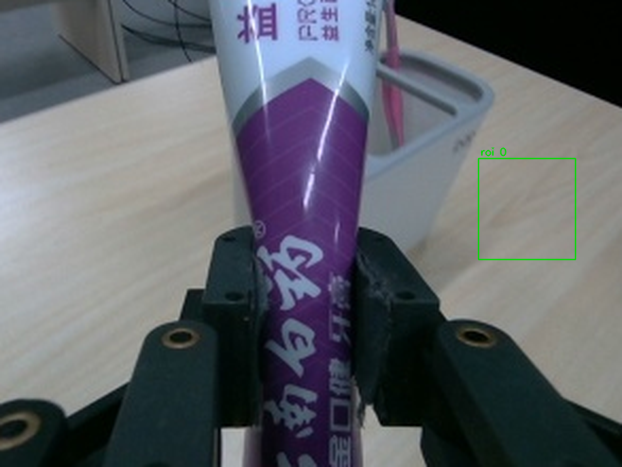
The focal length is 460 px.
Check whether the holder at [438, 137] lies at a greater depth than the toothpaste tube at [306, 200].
Yes.
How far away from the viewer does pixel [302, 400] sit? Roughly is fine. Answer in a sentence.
I'd say 0.08 metres.
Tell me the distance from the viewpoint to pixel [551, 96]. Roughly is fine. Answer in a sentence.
It's roughly 0.53 metres from the lens.
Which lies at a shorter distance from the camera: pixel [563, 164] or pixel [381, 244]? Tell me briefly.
Pixel [381, 244].
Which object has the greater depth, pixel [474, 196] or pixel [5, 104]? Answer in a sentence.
I'd go with pixel [5, 104].
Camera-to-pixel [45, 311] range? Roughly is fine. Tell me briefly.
Close to 0.26 metres.
